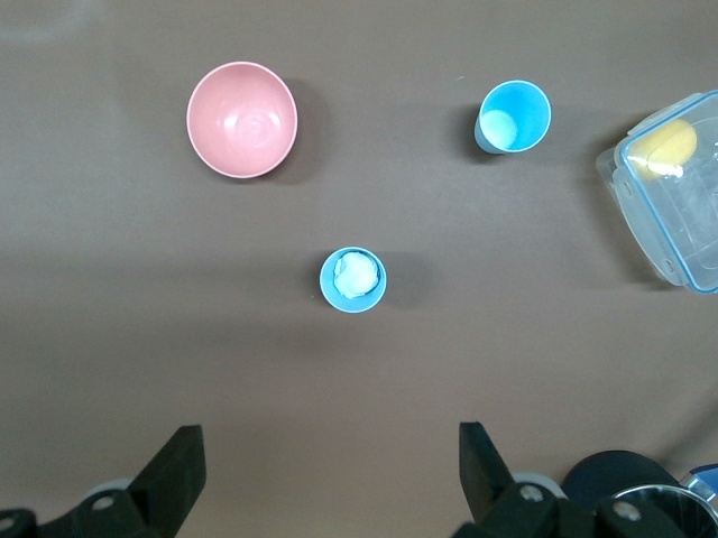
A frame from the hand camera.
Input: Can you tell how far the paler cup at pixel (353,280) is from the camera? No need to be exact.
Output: About 56 cm.
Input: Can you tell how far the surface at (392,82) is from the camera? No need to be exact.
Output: About 54 cm.
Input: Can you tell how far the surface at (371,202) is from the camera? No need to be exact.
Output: About 56 cm.
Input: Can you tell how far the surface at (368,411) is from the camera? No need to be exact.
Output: About 60 cm.
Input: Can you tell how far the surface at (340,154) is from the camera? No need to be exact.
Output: About 56 cm.
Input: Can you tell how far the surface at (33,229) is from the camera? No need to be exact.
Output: About 59 cm.
